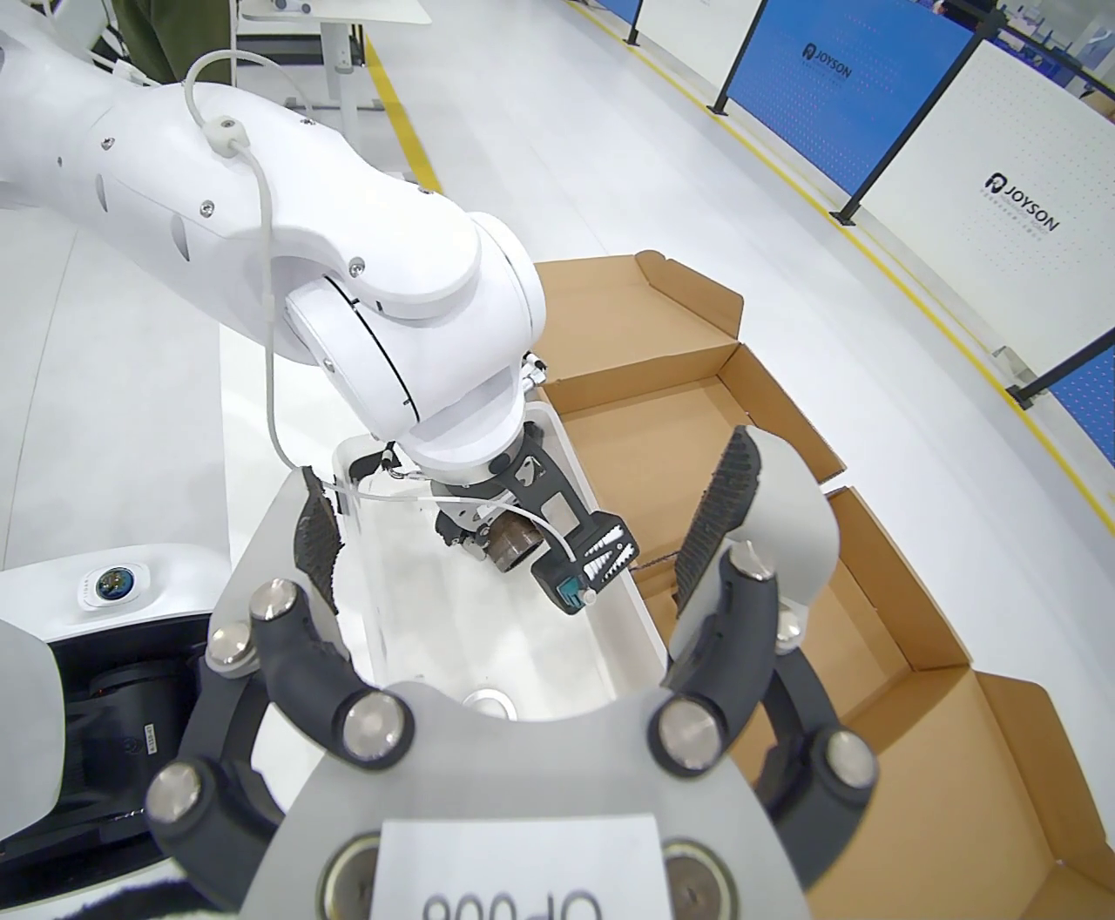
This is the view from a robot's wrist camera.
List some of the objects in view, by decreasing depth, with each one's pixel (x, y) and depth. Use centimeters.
white barrier panel: [706, 36]; 301.6 cm
blue barrier panel: [840, 81]; 233.2 cm
white plastic bin: [442, 617]; 37.7 cm

